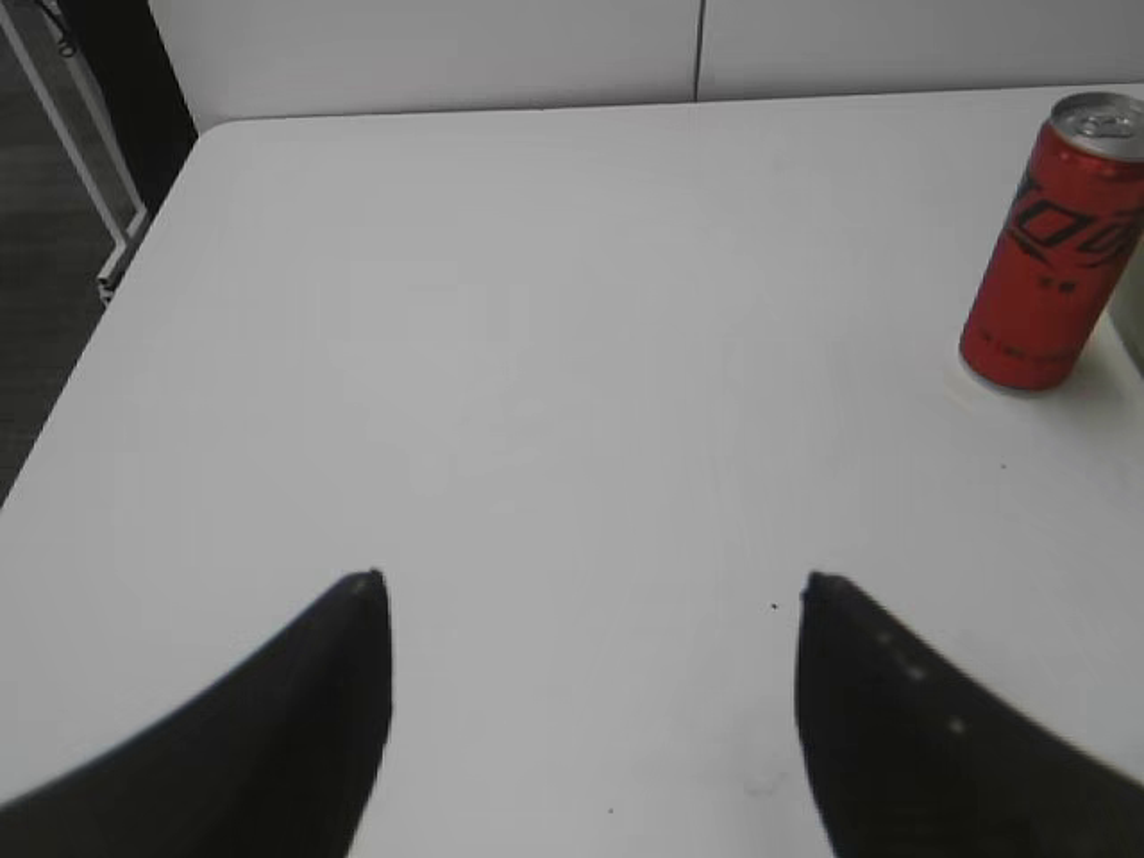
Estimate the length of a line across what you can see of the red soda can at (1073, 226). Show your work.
Real size ≈ 13.9 cm
Edges: (1011, 389), (1124, 95)
Apparent size = √((1124 − 1011)² + (389 − 95)²) = 315 px
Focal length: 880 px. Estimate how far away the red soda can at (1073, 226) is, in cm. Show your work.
Distance from the camera = focal length × real size / apparent size = 880 × 13.9 / 315 = 38.8 cm
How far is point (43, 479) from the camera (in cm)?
44.0
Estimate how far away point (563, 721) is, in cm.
34.2
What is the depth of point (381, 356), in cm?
48.5
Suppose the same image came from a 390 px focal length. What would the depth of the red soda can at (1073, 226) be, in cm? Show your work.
Distance from the camera = focal length × real size / apparent size = 390 × 13.9 / 315 = 17.2 cm
